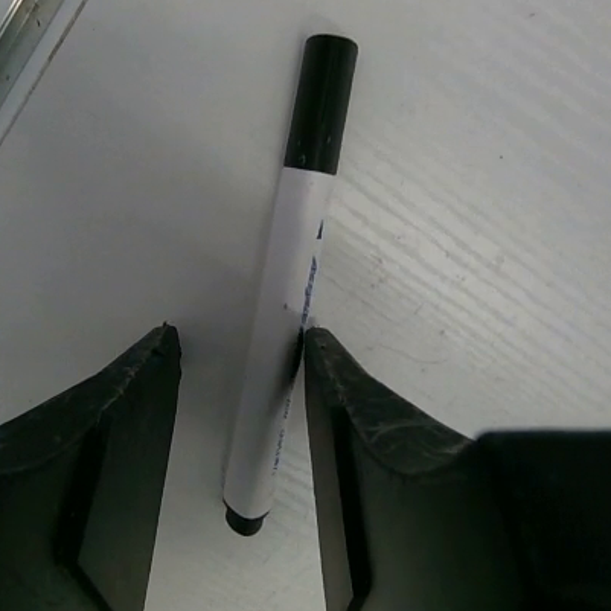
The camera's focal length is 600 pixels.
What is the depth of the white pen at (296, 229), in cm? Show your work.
Physical size ≈ 12.6 cm
Edges: (239, 532), (334, 35)
Size in pixels = √((334 − 239)² + (532 − 35)²) = 506 px
Distance = focal length × physical size / size in pixels = 600 × 12.6 / 506 = 14.9 cm
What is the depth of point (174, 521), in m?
0.158
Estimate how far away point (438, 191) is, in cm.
14.7
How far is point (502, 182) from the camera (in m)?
0.148
